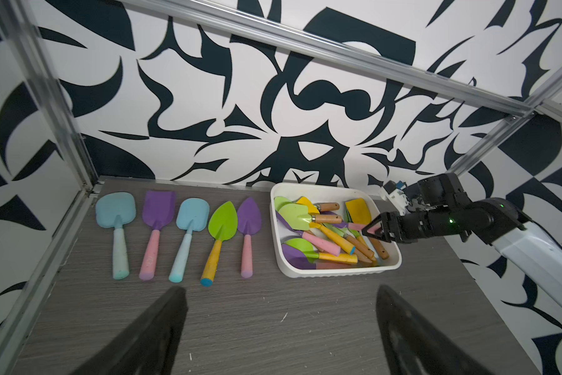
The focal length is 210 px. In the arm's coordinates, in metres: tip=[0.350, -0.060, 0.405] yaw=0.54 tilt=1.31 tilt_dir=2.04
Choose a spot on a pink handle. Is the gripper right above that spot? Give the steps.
Pink handle: pixel (148, 266)
Where the gripper would land: below the picture
Offset right in the picture ~ -0.164 m
Offset up in the picture ~ 0.162 m
Picture right, in the arm's axes = (cos(yaw), sin(yaw)) = (cos(0.54), sin(0.54)) = (0.858, 0.514)
Picture up, in the arm's axes = (-sin(yaw), cos(yaw)) = (-0.514, 0.858)
Move = offset right * picture right + offset up * picture up = -0.164 * (0.858, 0.514) + 0.162 * (-0.514, 0.858) = (-0.224, 0.055) m
Target = tip + move = (0.350, -0.060) + (-0.224, 0.055) = (0.126, -0.005) m
Distance to move = sqrt((-0.224)**2 + 0.055**2) = 0.231 m
Lined up (within 0.02 m)? 0.231 >= 0.02, so no
